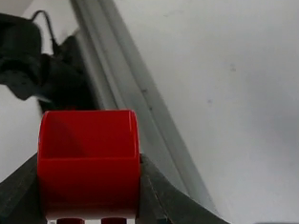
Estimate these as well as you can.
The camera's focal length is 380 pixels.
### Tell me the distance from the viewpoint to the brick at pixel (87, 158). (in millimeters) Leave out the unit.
117

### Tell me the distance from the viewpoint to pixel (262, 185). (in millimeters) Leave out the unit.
327

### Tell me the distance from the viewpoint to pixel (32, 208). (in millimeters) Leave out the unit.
105

